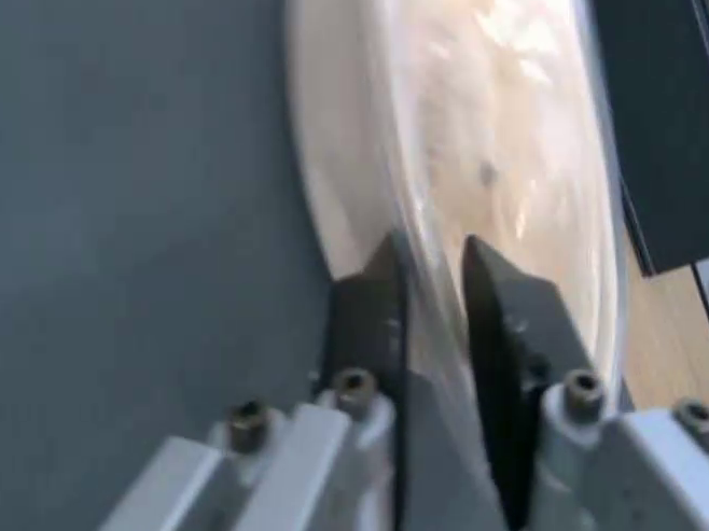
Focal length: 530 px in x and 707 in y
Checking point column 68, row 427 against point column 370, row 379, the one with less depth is point column 370, row 379.
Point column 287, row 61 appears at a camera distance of 182 mm.
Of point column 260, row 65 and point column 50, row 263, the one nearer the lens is point column 50, row 263.
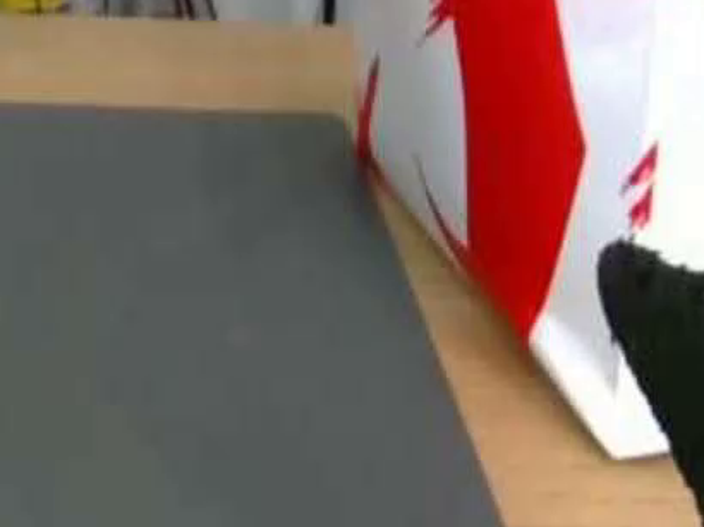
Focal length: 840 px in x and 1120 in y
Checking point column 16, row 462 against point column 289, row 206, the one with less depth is point column 16, row 462.
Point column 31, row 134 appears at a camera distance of 516 mm.
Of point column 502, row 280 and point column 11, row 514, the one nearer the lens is point column 11, row 514.
